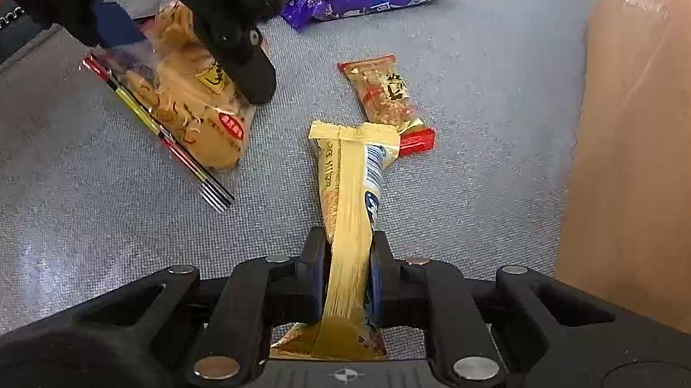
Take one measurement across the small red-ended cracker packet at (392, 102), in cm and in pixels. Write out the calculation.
Real span ≈ 2.4 cm
Opposite edges: (366, 116), (409, 94)
Span in pixels = √((409 − 366)² + (116 − 94)²) = 48 px
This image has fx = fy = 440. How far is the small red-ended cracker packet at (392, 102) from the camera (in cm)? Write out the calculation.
Distance from the camera = focal length × real span / span in pixels = 440 × 2.4 / 48 = 22.0 cm
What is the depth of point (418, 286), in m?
0.092
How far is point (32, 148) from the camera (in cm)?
18.3
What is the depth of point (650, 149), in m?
0.123
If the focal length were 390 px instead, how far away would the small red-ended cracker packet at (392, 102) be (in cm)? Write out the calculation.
Distance from the camera = focal length × real span / span in pixels = 390 × 2.4 / 48 = 19.5 cm
